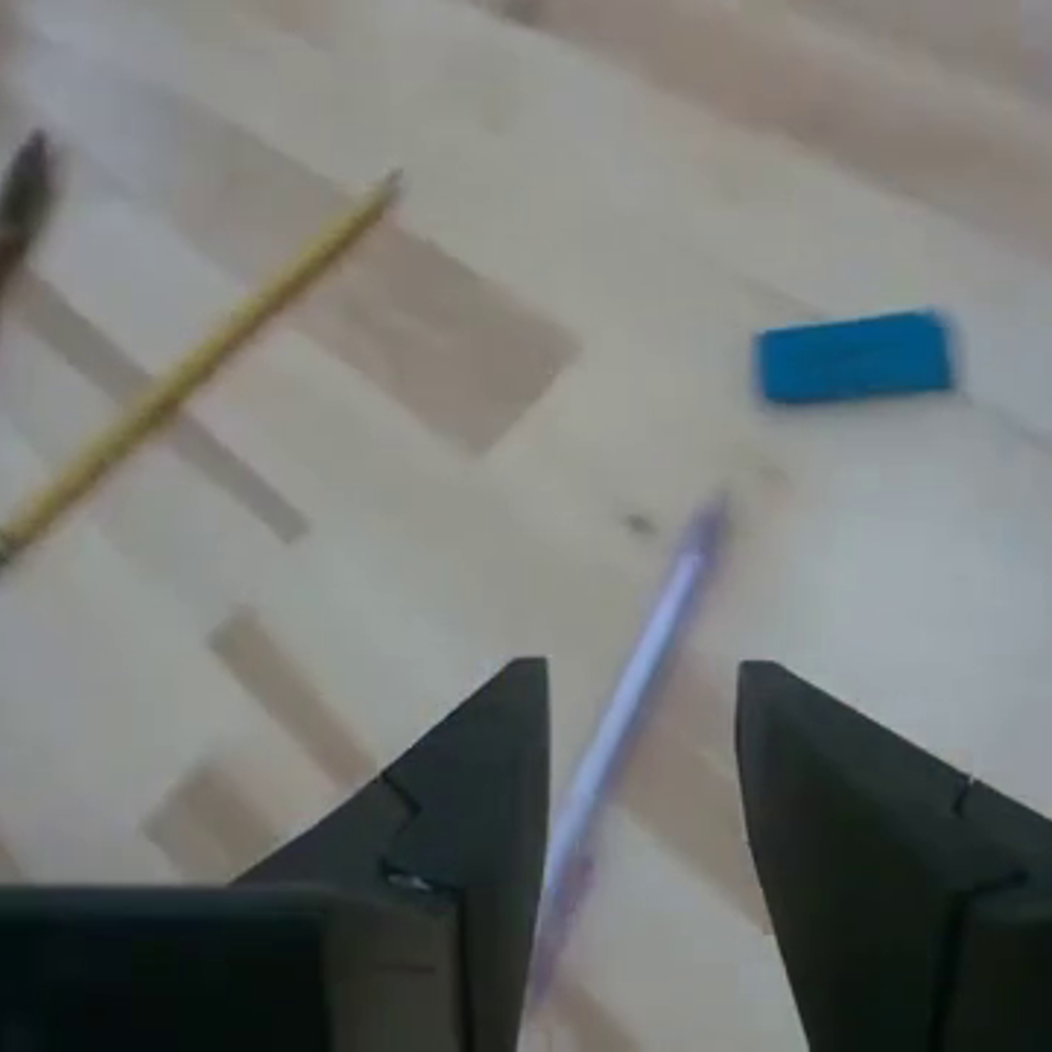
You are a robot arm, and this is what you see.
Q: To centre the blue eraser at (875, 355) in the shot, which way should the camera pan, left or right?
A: Right.
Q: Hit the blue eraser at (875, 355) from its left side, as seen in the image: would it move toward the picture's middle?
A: No.
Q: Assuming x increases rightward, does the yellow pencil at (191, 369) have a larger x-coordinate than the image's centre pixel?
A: No.
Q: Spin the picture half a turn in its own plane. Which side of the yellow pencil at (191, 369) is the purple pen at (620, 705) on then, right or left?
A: Left.
